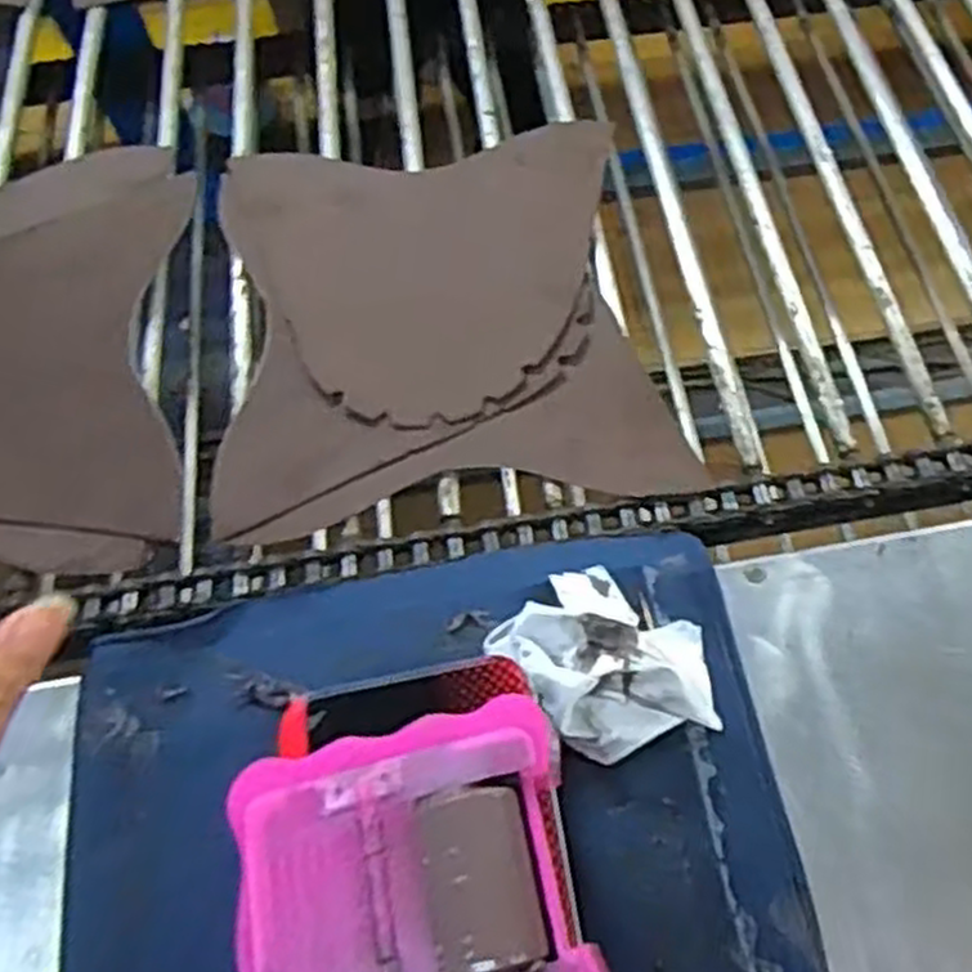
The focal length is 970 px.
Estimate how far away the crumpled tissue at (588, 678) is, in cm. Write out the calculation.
Edges: (579, 570), (716, 731)
Physical size ≈ 9.7 cm
Size in the image = √((716 - 579)² + (731 - 570)²) = 211 px
Distance = focal length · physical size / size in the image = 970 · 9.7 / 211 = 44.6 cm
